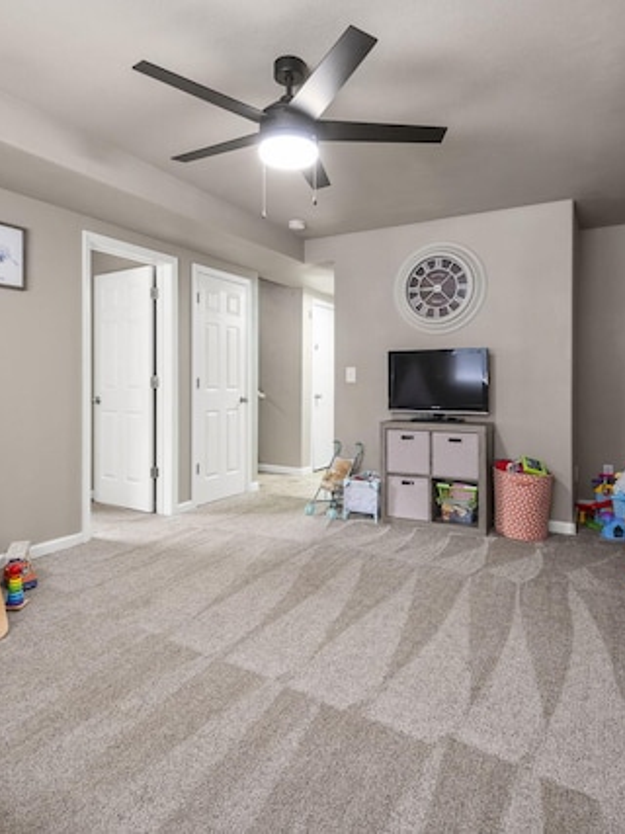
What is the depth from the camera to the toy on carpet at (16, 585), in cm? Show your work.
Edge pixels: (15, 561), (15, 610)
Physical size across the view ~ 23.5 cm
Size in the image = 610 - 561 = 49 px
Focal length ~ 530 px
Depth = focal length * physical size / size in the image = 530 * 23.5 / 49 = 254.2 cm
